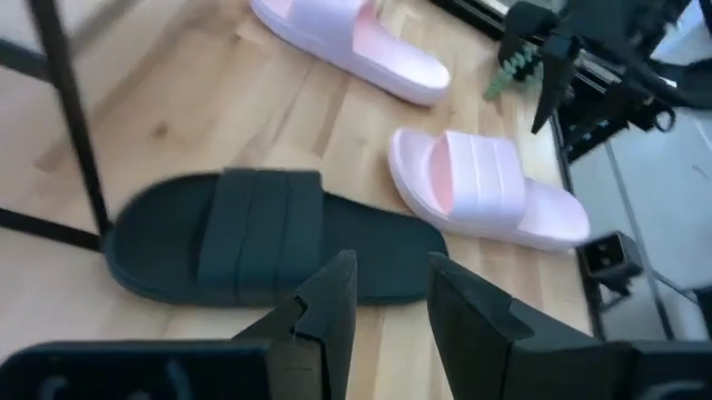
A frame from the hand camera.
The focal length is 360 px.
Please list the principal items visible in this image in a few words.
Slide sandals, robotic grippers, wooden surface, small green object
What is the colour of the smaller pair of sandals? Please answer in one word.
Pink
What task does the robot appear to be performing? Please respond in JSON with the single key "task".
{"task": "handling or arranging footwear"}
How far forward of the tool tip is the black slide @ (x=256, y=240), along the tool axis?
about 95 mm
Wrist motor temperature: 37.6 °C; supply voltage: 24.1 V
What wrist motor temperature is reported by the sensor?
The reported wrist motor temperature is 37.6 °C.
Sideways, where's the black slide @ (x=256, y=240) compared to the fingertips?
left 71 mm
